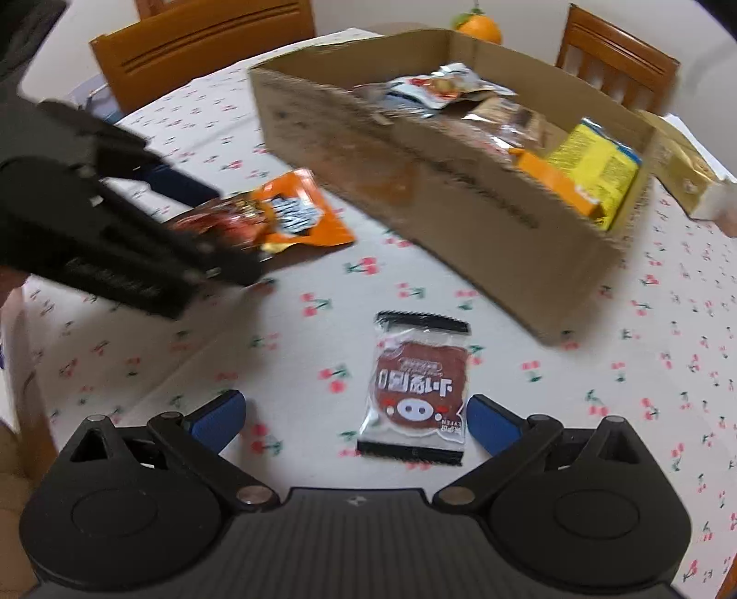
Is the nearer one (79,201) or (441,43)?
(79,201)

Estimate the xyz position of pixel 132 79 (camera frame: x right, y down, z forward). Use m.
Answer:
(-0.336, -0.354, 0.338)

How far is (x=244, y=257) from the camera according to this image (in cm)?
15.9

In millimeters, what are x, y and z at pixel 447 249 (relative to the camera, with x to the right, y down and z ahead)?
(48, -35, 174)

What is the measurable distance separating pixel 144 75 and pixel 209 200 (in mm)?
411

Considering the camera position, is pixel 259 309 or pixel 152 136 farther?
pixel 152 136

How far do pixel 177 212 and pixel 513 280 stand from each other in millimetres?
227

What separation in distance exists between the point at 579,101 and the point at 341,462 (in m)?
0.362

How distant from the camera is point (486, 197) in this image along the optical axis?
0.131 m

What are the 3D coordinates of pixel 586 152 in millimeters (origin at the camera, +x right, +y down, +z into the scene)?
(178, -126, 199)

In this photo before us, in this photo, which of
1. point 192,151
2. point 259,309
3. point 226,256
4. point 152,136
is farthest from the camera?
point 152,136

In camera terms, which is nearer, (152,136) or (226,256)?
(226,256)

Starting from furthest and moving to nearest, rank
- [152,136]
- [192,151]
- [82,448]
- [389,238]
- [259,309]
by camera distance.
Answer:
[152,136]
[192,151]
[389,238]
[259,309]
[82,448]

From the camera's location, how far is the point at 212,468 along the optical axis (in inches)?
2.50

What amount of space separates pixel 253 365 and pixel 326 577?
0.134 m

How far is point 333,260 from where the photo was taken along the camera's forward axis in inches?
7.59

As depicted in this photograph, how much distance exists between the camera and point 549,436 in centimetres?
7.5

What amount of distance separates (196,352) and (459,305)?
141 mm

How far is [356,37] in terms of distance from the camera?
0.430 meters

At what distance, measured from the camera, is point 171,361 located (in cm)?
16.3

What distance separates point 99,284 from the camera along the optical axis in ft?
0.275

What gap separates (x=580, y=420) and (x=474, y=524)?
0.136 m

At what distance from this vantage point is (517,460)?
66 millimetres
